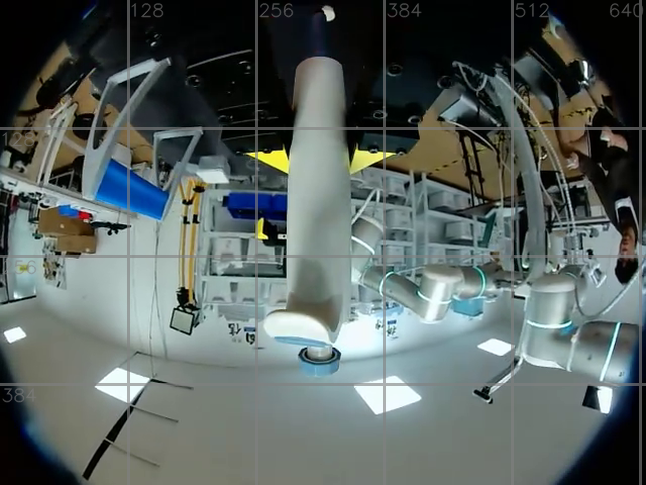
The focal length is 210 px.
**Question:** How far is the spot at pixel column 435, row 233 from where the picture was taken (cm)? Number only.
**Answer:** 302

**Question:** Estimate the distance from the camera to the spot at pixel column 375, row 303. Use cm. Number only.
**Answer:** 226

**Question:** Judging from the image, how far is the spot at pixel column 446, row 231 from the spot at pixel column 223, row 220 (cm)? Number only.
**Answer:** 321

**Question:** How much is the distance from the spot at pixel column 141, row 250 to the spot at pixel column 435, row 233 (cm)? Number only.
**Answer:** 430

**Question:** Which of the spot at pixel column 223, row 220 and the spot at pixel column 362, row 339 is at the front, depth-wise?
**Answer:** spot at pixel column 223, row 220

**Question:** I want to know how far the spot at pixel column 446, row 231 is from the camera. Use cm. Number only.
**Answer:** 293

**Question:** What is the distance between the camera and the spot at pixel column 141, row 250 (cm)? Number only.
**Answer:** 210

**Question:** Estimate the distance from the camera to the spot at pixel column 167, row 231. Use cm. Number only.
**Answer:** 220

